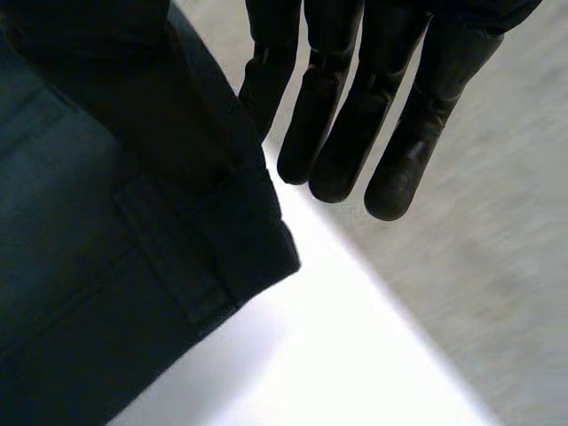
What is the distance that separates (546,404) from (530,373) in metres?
0.047

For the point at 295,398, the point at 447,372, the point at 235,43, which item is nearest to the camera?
the point at 295,398

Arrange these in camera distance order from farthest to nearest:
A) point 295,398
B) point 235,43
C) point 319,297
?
1. point 235,43
2. point 319,297
3. point 295,398

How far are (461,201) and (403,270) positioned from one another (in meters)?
0.152

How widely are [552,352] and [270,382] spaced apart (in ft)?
1.462

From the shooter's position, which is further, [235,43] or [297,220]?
[235,43]

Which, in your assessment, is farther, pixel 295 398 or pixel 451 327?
pixel 451 327

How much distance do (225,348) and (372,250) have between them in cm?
38.7

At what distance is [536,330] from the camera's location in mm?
514

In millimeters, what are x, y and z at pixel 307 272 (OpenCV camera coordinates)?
(38, 88, 500)

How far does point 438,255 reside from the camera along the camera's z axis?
0.578 metres

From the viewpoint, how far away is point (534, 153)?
494mm

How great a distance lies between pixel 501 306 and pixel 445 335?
10.2cm

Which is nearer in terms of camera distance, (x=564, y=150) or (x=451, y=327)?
(x=564, y=150)

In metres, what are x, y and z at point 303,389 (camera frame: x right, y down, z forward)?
(0.022, 0.180, 0.349)

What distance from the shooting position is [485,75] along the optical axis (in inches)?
20.30

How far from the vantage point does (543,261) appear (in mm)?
501

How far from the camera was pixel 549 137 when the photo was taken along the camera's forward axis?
482mm

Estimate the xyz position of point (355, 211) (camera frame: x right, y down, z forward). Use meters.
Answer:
(0.138, 0.003, 0.651)

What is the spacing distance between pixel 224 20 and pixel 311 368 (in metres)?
0.728

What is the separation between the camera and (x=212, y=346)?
31.9 cm

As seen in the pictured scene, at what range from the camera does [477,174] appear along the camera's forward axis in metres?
0.536

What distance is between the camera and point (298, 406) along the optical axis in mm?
332
